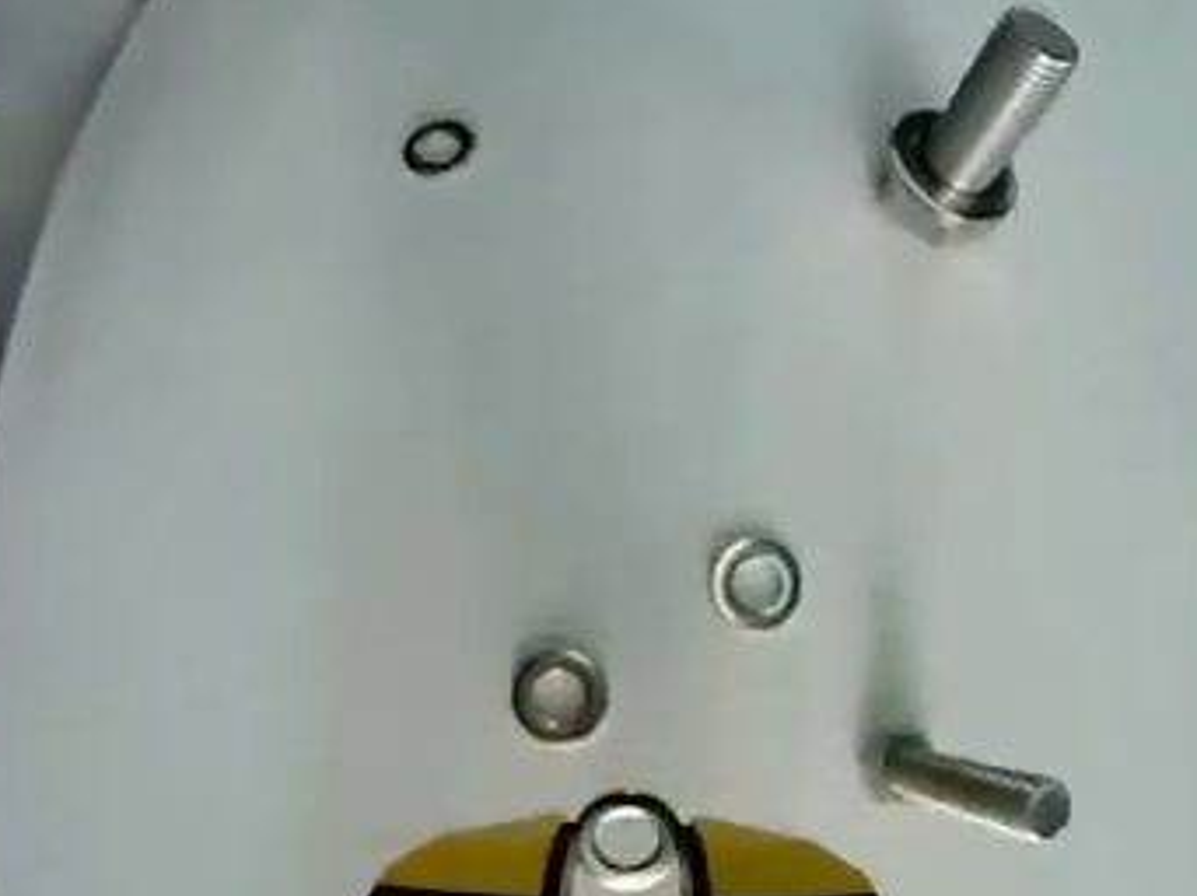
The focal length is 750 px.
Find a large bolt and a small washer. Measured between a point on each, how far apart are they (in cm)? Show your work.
Large bolt: pixel (953, 155), depth ≈ 14.5 cm
Small washer: pixel (757, 575), depth ≈ 15.1 cm
Gap across the image ≈ 10.8 cm
Depth gap = 15.1 - 14.5 = 0.6 cm
Total distance = √(gap across the image² + depth gap²) = √(10.8² + 0.6²) = 10.8 cm
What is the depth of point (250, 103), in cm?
18.3
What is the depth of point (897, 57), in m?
0.184
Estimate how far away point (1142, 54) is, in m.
0.193
